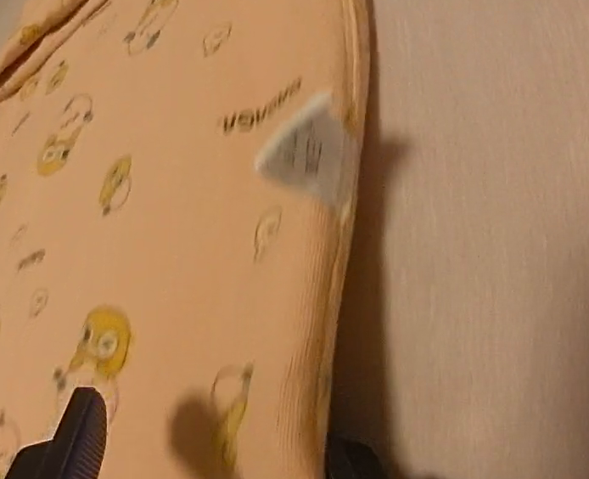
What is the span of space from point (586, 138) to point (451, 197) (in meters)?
0.029

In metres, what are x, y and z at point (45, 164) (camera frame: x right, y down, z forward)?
(-0.124, -0.040, 0.244)

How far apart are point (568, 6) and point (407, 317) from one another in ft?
0.240

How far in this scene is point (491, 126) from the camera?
0.098 meters

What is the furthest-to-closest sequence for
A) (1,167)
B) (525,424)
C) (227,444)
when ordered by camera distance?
1. (1,167)
2. (227,444)
3. (525,424)

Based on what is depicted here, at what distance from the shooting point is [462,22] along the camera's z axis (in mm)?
110

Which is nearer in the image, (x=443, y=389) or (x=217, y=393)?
(x=443, y=389)

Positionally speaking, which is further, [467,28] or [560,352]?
[467,28]

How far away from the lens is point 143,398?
0.132 metres

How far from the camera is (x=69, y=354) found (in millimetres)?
165

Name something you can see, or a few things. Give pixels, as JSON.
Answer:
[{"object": "white care label", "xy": [306, 153]}]

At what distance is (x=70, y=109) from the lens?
0.247 metres

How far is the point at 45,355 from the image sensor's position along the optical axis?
177mm

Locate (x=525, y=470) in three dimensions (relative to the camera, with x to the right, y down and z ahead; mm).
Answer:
(39, 36, 74)

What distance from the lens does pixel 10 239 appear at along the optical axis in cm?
24.5

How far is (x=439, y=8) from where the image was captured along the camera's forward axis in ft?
0.378

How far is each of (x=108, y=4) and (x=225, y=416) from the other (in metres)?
0.254
